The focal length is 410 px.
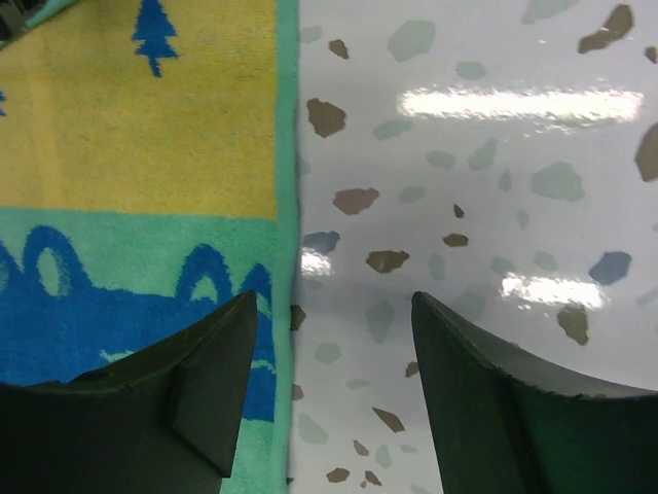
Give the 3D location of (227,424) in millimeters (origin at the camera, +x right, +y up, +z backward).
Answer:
(-30, -48, -112)

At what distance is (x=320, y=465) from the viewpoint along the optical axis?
0.219 m

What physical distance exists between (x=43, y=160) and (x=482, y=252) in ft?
0.780

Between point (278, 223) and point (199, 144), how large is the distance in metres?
0.054

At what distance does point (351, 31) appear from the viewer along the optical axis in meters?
0.168

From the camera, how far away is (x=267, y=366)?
21.2 centimetres

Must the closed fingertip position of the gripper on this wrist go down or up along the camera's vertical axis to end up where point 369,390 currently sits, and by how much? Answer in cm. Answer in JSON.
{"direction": "down", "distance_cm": 5.0}

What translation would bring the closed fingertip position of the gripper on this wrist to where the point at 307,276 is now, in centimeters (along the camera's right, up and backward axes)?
(-1.3, 0.7, -4.7)

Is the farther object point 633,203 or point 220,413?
point 633,203

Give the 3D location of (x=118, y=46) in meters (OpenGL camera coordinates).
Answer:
(-0.107, 0.101, -0.196)

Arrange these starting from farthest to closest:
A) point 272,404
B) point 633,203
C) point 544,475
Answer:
1. point 272,404
2. point 633,203
3. point 544,475

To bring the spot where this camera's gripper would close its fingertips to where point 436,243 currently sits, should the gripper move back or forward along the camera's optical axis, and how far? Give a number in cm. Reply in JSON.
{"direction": "forward", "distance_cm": 2.7}

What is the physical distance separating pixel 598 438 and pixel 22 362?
325 millimetres

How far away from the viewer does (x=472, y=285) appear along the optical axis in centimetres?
17.6

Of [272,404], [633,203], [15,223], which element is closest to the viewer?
[633,203]

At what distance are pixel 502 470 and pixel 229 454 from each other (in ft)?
0.251

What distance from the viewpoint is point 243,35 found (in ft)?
0.583

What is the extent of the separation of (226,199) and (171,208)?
0.033 m

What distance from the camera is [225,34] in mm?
180

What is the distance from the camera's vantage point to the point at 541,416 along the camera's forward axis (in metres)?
0.057

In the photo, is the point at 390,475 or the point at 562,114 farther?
the point at 390,475

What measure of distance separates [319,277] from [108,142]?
131 millimetres

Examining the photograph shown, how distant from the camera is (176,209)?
0.674ft

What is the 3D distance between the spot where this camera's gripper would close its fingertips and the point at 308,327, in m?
0.058

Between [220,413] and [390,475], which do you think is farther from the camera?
[390,475]

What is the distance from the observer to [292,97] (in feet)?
0.588

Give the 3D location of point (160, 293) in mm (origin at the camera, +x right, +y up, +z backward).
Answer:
(-96, -22, -219)
